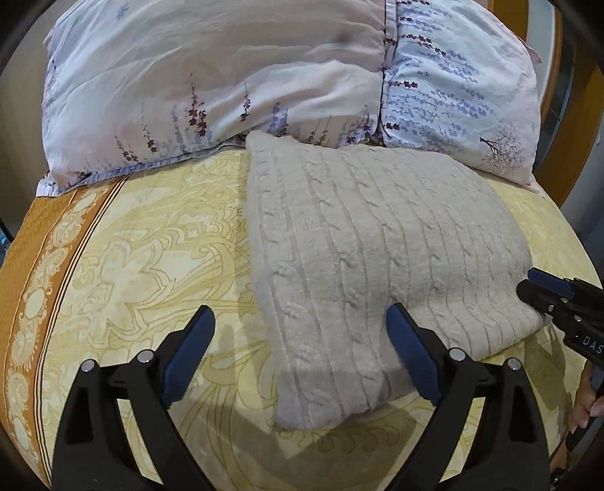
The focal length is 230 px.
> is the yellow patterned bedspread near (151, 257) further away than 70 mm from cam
Yes.
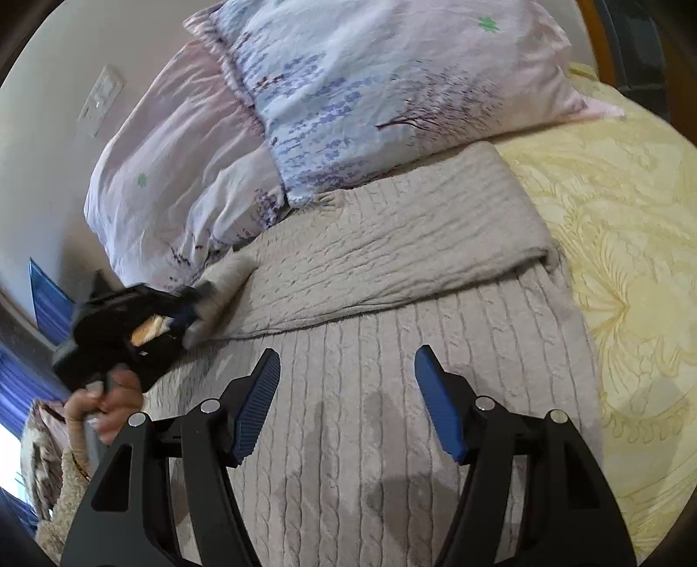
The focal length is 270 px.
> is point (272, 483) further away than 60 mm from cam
Yes.
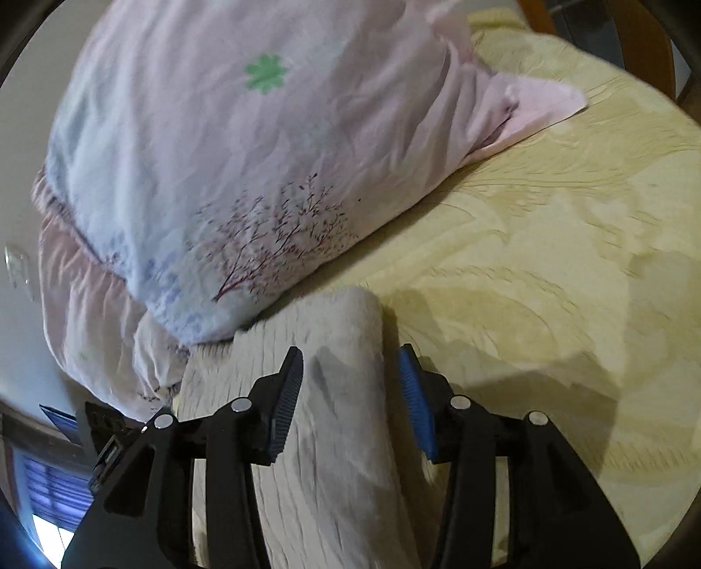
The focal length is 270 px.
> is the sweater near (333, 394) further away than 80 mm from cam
Yes.
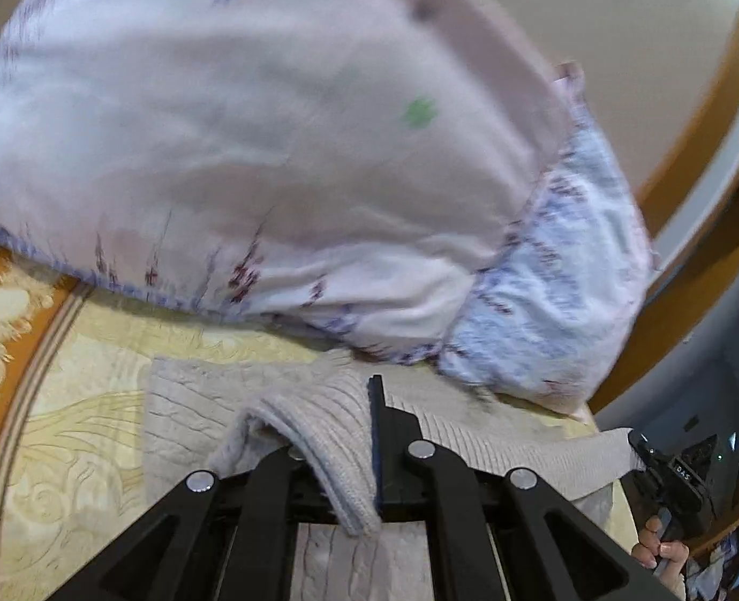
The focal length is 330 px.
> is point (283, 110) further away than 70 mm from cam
Yes.
